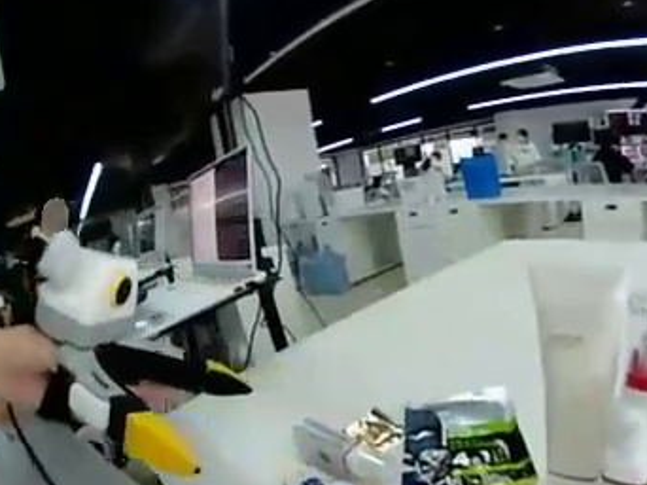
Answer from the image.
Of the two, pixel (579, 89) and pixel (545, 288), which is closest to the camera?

pixel (545, 288)

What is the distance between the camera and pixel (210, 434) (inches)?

~18.2 inches

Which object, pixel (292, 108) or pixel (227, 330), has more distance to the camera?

pixel (292, 108)

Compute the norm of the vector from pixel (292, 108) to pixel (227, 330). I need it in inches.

~141.0 inches

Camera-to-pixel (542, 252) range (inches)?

~37.3 inches

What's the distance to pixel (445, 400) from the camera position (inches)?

~15.8 inches

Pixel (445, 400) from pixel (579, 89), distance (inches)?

~229.2 inches

